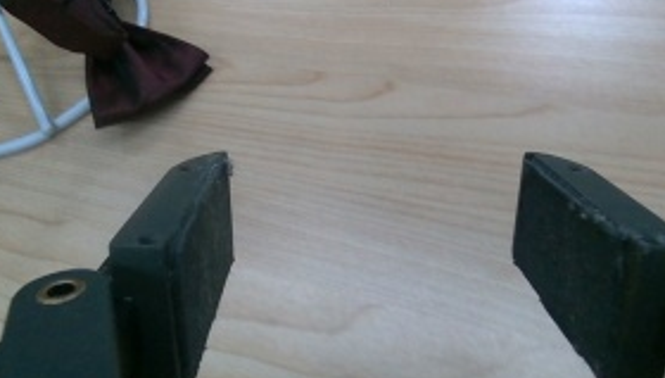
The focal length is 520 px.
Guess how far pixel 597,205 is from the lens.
0.081 metres

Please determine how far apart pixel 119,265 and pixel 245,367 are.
0.117 metres

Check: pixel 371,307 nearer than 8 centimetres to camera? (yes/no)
no

